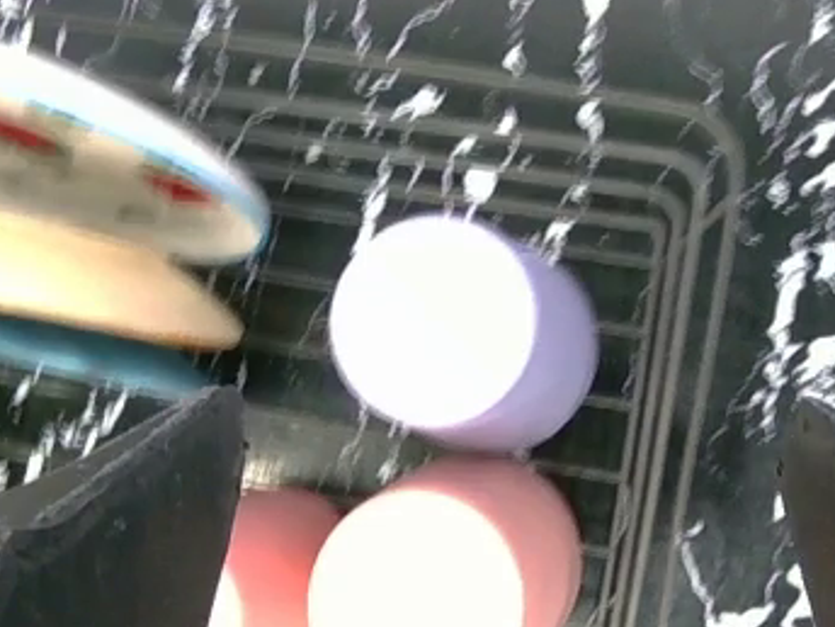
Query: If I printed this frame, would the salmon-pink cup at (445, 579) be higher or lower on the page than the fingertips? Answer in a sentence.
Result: The salmon-pink cup at (445, 579) is lower in the frame.
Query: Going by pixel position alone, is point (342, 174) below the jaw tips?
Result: No.
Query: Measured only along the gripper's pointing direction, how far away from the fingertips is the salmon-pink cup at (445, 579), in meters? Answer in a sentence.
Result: Projected onto the approach axis, the distance from the fingertips to the salmon-pink cup at (445, 579) comes to 0.026m.
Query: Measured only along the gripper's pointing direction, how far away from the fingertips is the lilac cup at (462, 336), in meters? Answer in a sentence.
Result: Projected onto the approach axis, the distance from the fingertips to the lilac cup at (462, 336) comes to 0.082m.
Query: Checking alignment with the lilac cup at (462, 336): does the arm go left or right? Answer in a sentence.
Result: Compared with the jaws, the lilac cup at (462, 336) is off to the left.
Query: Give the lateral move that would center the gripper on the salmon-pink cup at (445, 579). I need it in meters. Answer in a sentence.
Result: In the left-right direction, the salmon-pink cup at (445, 579) is displaced from the claw by 0.016m to the left.
